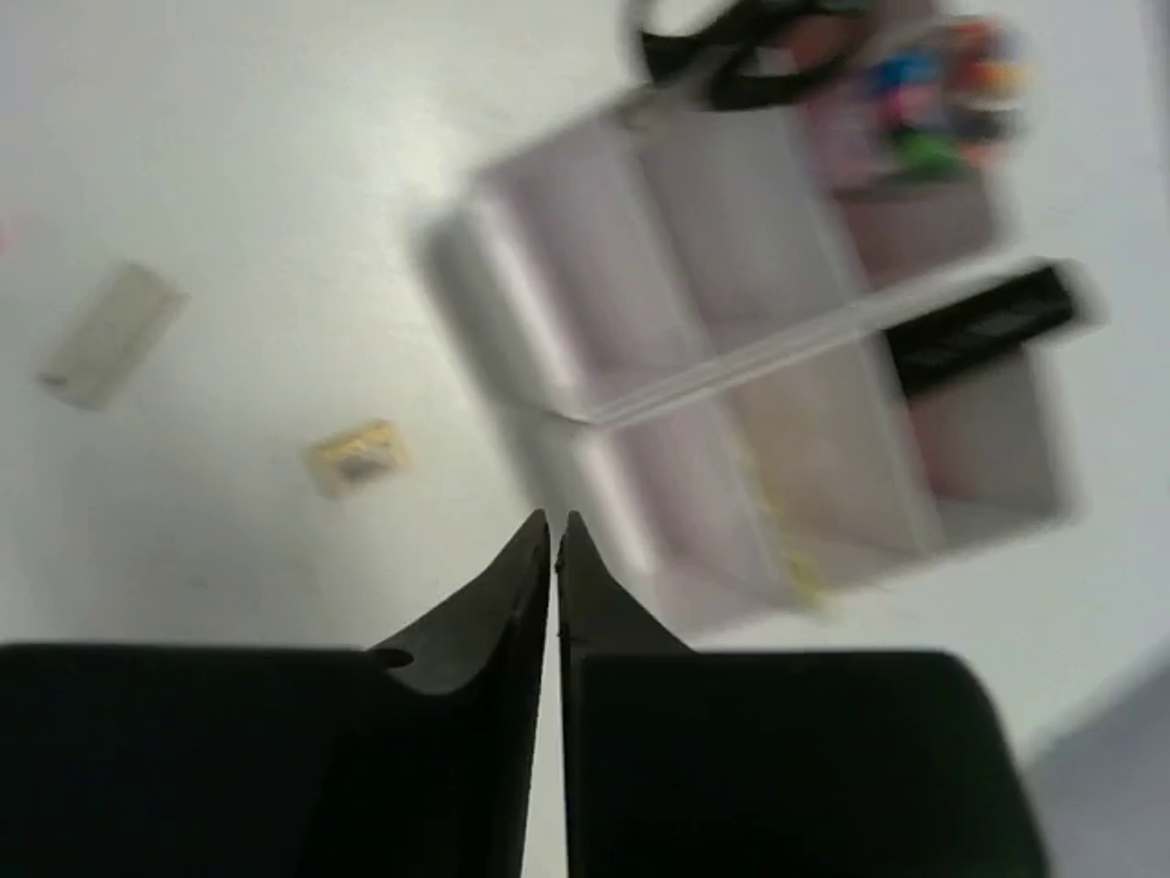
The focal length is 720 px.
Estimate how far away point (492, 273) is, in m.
0.264
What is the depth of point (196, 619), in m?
0.289
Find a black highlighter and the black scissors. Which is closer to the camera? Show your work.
Black highlighter: at (978, 326), depth ≈ 23.8 cm
Black scissors: at (732, 37), depth ≈ 19.7 cm
Depths: 19.7 < 23.8
Closer to the camera: black scissors
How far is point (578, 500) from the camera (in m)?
0.335
